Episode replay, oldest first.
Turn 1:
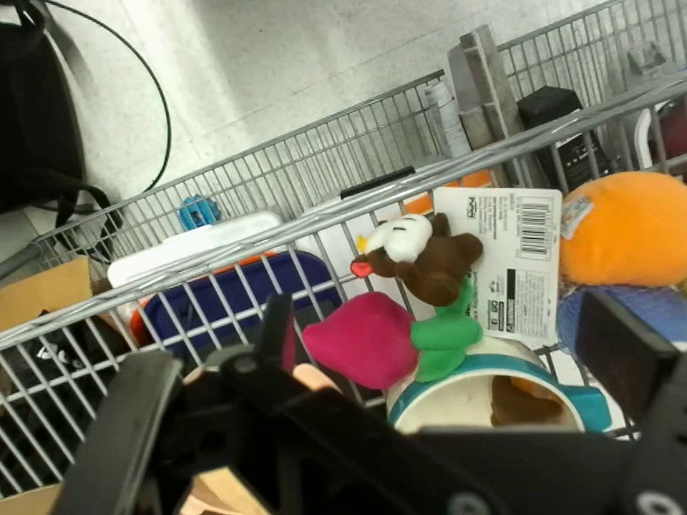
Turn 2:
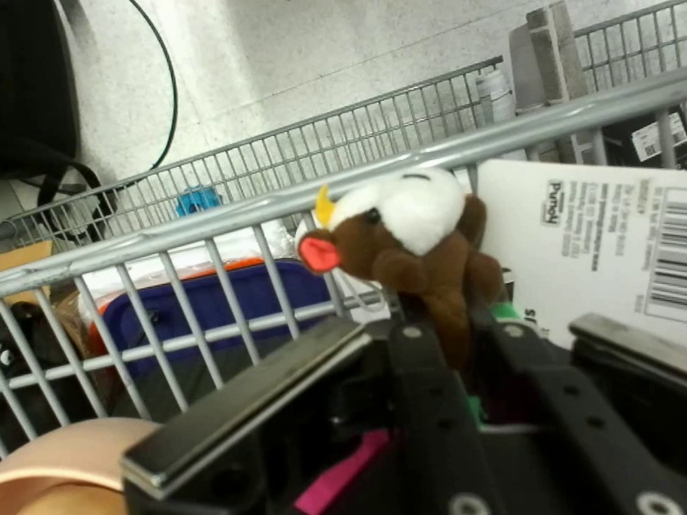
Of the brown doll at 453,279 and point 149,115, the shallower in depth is the brown doll at 453,279.
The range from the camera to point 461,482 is 3 in.
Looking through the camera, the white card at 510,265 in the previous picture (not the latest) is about 13 in away.
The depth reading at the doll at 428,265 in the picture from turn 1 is 13 in.
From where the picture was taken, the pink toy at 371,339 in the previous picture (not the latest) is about 13 in away.
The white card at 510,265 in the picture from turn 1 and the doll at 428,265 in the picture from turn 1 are 2 in apart.
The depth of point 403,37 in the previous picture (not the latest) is 38 in.
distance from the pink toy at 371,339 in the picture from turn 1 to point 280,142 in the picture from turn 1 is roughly 29 in
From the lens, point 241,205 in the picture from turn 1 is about 42 in away.
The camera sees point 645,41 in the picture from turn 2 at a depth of 28 in.
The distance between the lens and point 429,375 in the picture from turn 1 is 13 in.
